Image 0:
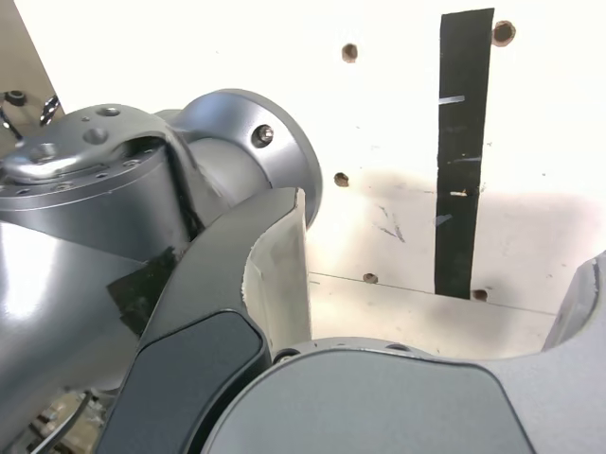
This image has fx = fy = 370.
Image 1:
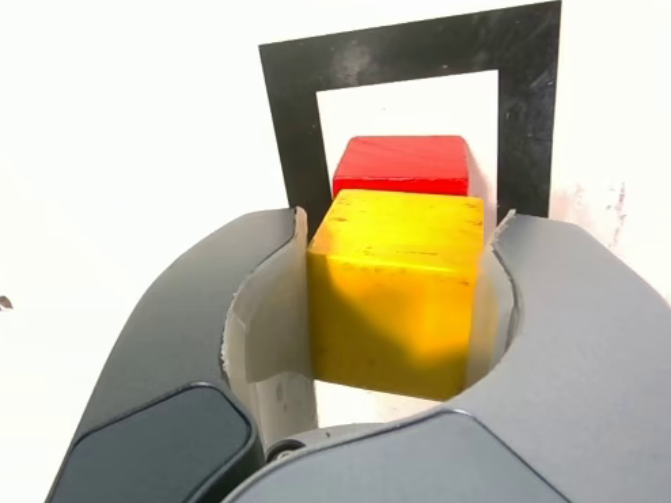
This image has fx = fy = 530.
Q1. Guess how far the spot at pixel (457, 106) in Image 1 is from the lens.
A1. About 7.3 in.

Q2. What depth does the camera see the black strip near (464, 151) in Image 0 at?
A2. Approximately 7.0 in.

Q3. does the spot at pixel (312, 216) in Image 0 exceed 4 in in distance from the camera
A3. yes

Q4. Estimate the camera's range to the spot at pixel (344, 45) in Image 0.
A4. About 6.9 in.

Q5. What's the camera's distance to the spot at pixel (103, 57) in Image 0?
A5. 9.6 in from the camera.

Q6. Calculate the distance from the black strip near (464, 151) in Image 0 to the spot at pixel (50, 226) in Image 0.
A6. 6.8 in or so.

